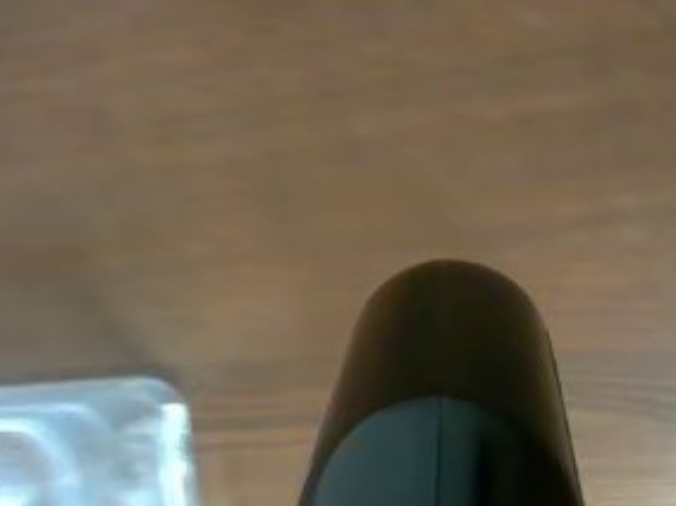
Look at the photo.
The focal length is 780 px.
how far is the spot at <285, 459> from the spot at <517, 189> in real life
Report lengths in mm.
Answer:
161 millimetres
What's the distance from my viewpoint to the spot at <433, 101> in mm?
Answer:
323 millimetres
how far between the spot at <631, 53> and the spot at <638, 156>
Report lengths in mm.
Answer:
40 millimetres
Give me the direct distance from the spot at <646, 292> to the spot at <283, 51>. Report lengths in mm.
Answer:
184 millimetres
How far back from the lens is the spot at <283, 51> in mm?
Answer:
342 millimetres
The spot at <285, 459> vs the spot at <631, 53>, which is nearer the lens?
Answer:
The spot at <631, 53>
